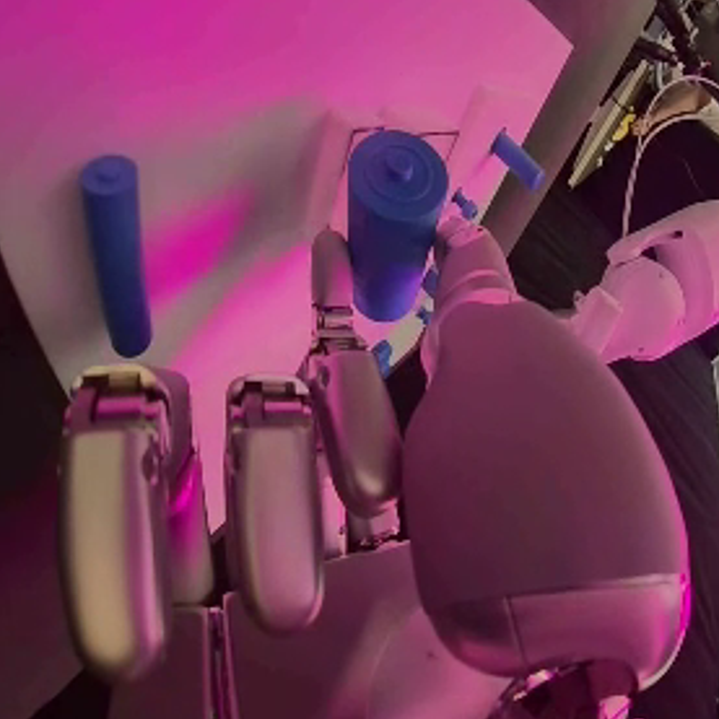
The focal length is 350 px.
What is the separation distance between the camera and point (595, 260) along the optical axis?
1.88 meters

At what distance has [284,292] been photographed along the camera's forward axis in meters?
0.17

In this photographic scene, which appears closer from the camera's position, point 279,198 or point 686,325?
point 279,198

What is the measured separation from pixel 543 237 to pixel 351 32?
2.00m

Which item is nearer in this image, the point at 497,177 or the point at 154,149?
the point at 154,149

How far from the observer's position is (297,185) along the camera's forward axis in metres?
0.13

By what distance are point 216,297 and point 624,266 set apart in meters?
0.37

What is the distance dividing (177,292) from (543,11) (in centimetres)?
25.4

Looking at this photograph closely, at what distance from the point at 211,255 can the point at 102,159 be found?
55 mm

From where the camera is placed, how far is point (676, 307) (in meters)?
0.25

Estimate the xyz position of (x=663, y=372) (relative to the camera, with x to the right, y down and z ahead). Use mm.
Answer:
(1903, 84, 1672)

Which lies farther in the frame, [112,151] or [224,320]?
[224,320]

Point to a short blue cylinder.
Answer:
(390,224)

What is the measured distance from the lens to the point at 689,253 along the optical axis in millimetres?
253

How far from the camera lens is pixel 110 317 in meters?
0.09

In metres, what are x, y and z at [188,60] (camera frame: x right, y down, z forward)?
(-0.045, -0.060, 0.071)

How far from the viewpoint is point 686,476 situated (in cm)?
132.1

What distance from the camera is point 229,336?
0.16 m
